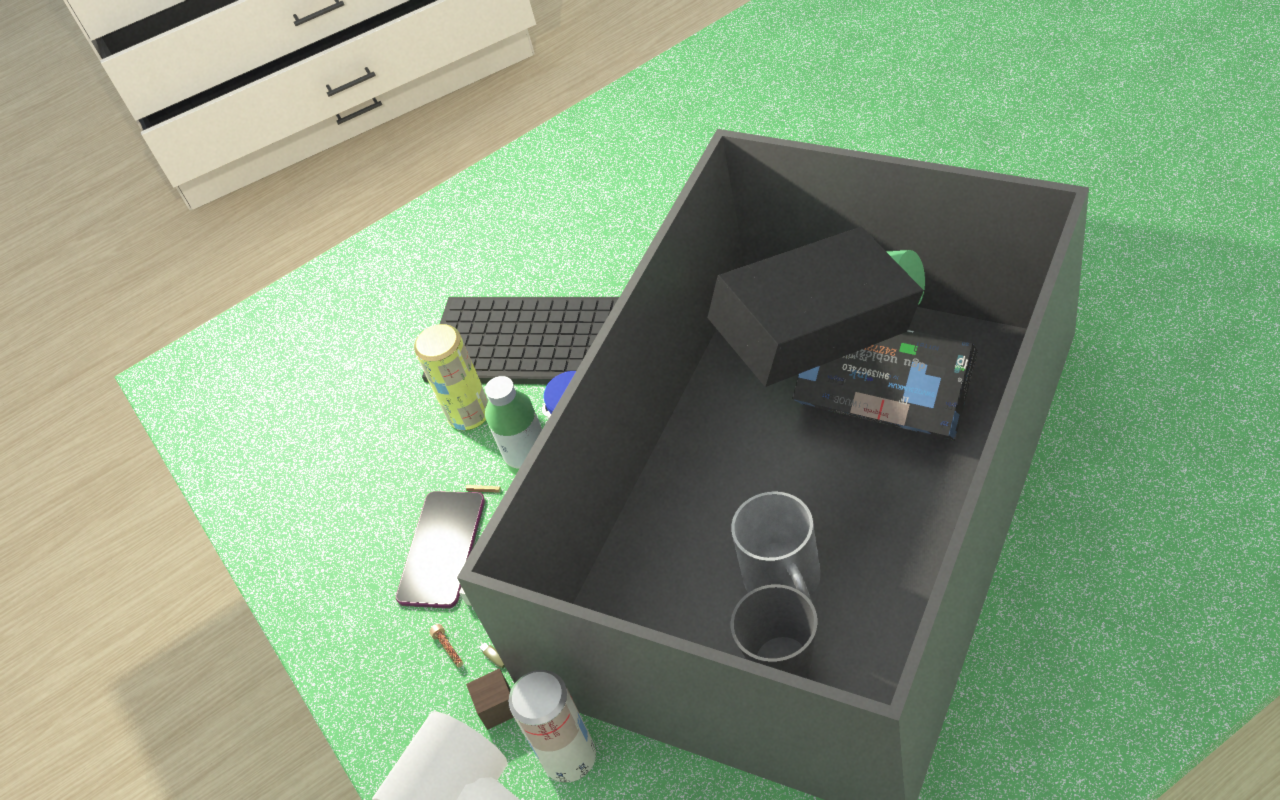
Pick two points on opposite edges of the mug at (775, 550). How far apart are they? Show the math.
True size ≈ 9.3 cm
Opposite edges: (767, 492), (781, 584)
Apparent size = √((781 - 767)² + (584 - 492)²) = 93 px
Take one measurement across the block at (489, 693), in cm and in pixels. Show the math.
True size ≈ 4.8 cm
Opposite edges: (482, 676), (503, 721)
Apparent size = √((503 - 482)² + (721 - 676)²) = 50 px
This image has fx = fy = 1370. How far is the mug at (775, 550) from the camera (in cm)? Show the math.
Distance = focal length × true size / apparent size = 1370 × 9.3 / 93 = 137.0 cm
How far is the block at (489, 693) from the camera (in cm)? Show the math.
Distance = focal length × true size / apparent size = 1370 × 4.8 / 50 = 131.5 cm
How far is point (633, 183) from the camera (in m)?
1.80
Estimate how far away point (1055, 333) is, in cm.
136.4
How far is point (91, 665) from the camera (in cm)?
244.0
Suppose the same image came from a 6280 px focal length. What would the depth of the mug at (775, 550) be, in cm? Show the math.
Distance = focal length × true size / apparent size = 6280 × 9.3 / 93 = 628.0 cm
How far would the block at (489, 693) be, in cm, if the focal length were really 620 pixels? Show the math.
Distance = focal length × true size / apparent size = 620 × 4.8 / 50 = 59.5 cm
